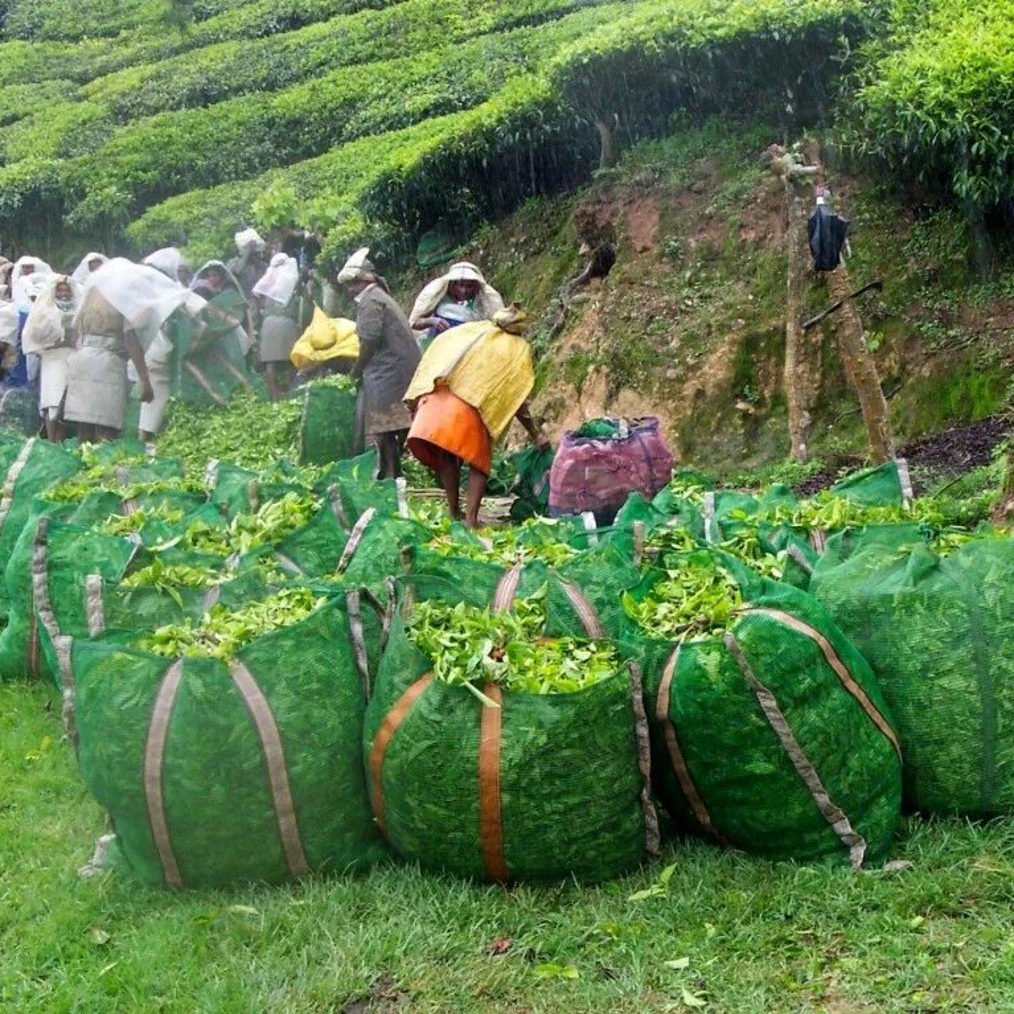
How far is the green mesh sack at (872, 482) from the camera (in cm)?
541.8
